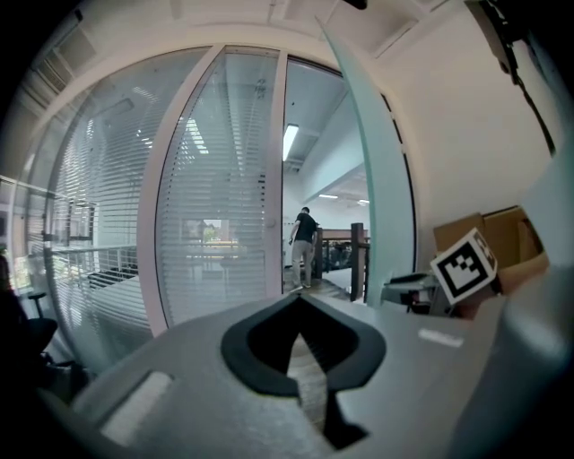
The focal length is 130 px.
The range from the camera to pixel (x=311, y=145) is 321.5 centimetres.
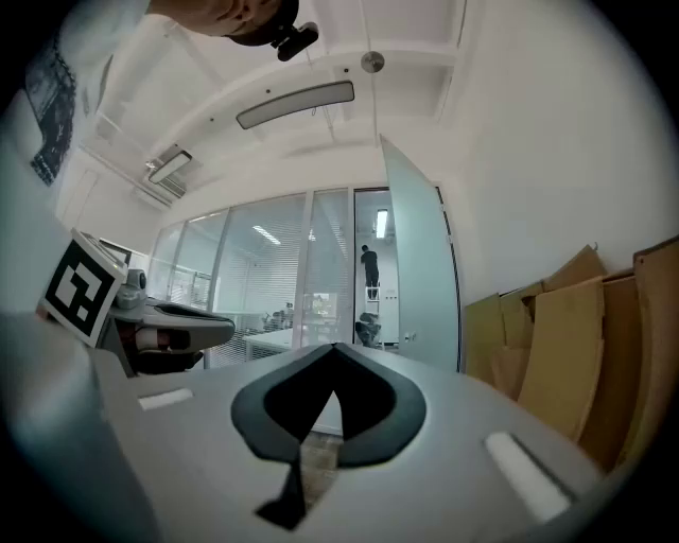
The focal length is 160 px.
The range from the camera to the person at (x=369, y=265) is 128.9 centimetres.
